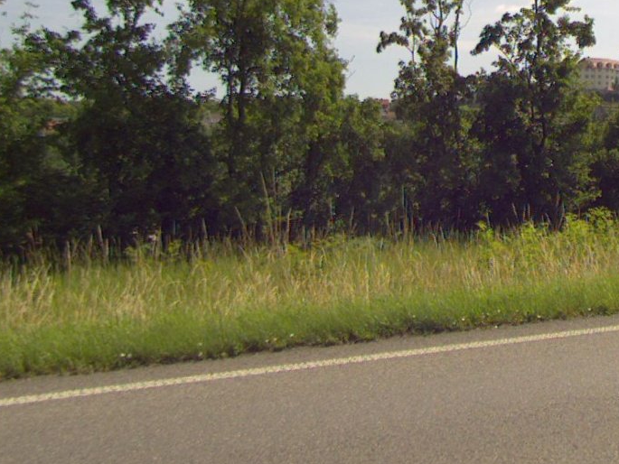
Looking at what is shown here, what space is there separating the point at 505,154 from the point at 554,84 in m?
3.40

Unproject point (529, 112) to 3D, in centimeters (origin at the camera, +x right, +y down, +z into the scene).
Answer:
(645, -333, 2534)

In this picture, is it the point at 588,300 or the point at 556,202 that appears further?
the point at 556,202

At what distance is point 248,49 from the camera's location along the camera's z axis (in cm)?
2223

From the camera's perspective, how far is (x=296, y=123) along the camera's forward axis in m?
20.3

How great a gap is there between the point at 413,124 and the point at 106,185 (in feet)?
36.9

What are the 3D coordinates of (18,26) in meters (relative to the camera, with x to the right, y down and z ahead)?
(-6.25, -4.36, 20.34)

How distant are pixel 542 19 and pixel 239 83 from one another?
842 centimetres

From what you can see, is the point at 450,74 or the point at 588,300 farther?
the point at 450,74

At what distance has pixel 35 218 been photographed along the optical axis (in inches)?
754

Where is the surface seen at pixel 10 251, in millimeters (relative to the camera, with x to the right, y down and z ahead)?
(-6161, 318, 20151)

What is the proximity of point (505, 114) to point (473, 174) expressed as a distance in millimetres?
4111

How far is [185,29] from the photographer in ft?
65.5

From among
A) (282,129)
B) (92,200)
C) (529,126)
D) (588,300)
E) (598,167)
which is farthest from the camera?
(598,167)

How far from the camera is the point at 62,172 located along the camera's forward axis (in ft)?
71.5

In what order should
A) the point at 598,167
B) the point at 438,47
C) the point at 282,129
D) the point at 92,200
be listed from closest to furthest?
1. the point at 92,200
2. the point at 282,129
3. the point at 598,167
4. the point at 438,47

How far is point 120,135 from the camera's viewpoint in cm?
2045

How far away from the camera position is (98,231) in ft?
68.4

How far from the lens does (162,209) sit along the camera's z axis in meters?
20.5

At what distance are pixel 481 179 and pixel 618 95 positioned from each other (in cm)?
695

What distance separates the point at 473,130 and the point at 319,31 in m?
5.74

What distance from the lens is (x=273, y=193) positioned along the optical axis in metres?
21.2

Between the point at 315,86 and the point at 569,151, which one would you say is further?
the point at 569,151
